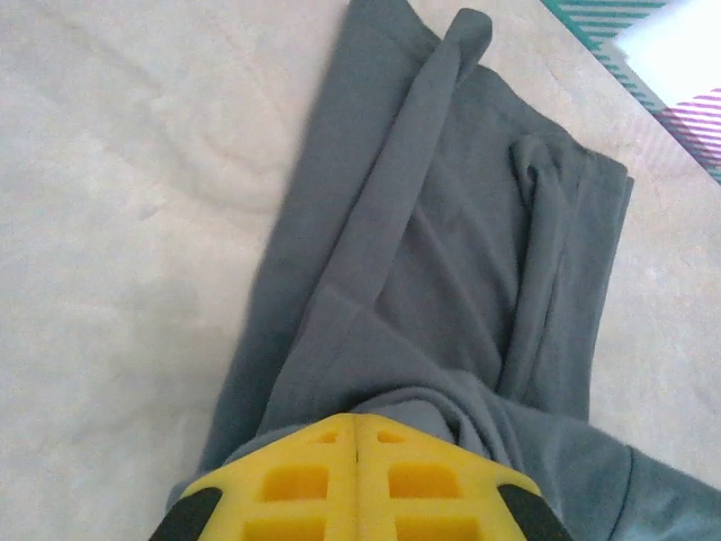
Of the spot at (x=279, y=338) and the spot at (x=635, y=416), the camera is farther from the spot at (x=635, y=416).
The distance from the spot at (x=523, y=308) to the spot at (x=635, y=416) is 6.0 inches.
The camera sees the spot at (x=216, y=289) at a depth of 8.8 inches.
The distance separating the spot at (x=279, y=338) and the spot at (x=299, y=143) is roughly 4.2 inches.
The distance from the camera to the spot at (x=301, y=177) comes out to 9.6 inches.
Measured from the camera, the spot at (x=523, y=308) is 10.9 inches away.
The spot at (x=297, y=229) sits 9.4 inches from the camera.
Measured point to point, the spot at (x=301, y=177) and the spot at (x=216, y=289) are 3.0 inches apart.
